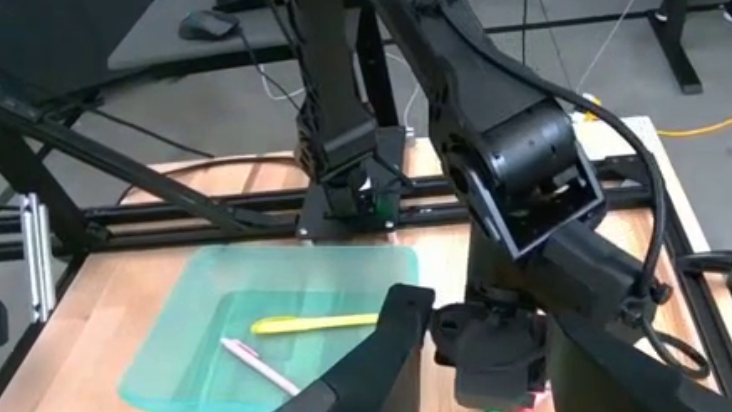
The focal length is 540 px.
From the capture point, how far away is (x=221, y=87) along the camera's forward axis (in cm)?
304.2

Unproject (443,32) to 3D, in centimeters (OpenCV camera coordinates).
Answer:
(4.9, -10.8, 34.3)

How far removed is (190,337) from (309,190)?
0.788 feet

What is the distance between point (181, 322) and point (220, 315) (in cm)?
5.0

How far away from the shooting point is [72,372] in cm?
62.5

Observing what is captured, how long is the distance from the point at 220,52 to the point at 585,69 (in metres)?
2.072

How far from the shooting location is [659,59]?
8.283 ft

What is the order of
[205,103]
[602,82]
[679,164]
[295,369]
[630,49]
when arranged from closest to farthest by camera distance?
[295,369] < [679,164] < [602,82] < [630,49] < [205,103]

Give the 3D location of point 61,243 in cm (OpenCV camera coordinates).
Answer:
(-39.0, 5.0, 75.5)

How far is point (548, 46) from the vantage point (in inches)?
110.70

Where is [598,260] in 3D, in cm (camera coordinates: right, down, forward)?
(14.6, 3.4, 32.4)

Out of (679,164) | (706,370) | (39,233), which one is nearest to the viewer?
(706,370)

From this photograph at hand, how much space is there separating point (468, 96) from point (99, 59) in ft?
10.501

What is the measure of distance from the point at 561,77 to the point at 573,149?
7.971 feet

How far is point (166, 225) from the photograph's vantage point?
774 millimetres

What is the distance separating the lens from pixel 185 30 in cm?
108.8

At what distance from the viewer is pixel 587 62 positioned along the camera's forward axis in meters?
2.616

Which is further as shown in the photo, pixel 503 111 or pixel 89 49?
pixel 89 49

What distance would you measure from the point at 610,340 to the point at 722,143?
235.9 centimetres

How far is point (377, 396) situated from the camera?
67 millimetres

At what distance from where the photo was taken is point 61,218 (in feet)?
2.402

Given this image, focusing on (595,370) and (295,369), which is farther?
(295,369)

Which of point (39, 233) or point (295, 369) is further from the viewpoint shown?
point (39, 233)
